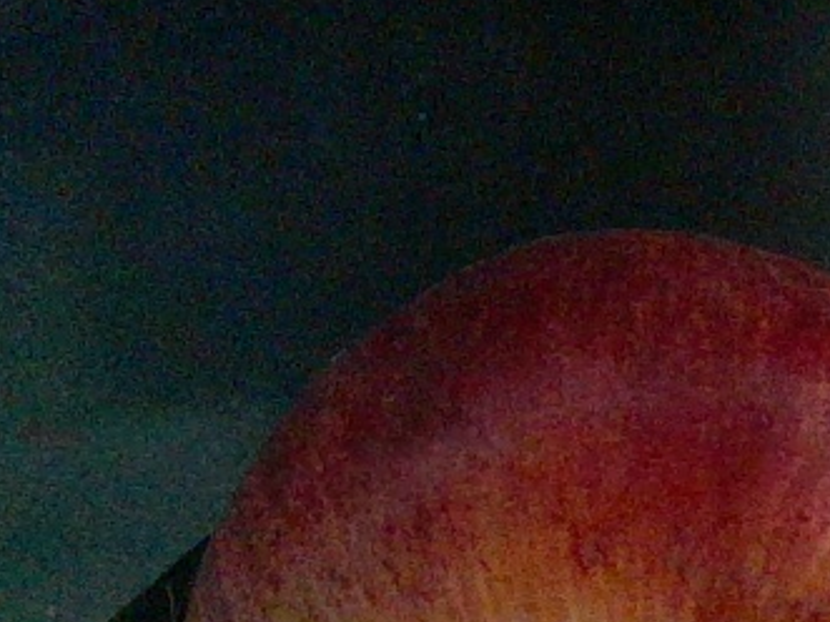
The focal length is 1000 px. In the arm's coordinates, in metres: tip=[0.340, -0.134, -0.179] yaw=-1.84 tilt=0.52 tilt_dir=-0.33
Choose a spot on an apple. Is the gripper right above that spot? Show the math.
Apple: at (660, 590)
Where the gripper would land: (615, 577)
Offset right in the image ≈ -0.002 m
Offset up in the image ≈ 0.008 m
Image right, in the arm's axes = (cos(yaw), sin(yaw)) = (cos(-1.84), sin(-1.84)) = (-0.266, -0.964)
Image up, in the arm's axes = (-sin(yaw), cos(yaw)) = (0.964, -0.266)
Move = offset right * image right + offset up * image up = -0.002 * (-0.266, -0.964) + 0.008 * (0.964, -0.266) = (0.008, 0.000) m
New position = tip + move = (0.340, -0.134) + (0.008, 0.000) = (0.348, -0.134) m
Length of the move = sqrt(0.008^2 + 0.000^2) = 0.008 m
Lined up (within 0.02 m)? 0.008 < 0.02, so yes
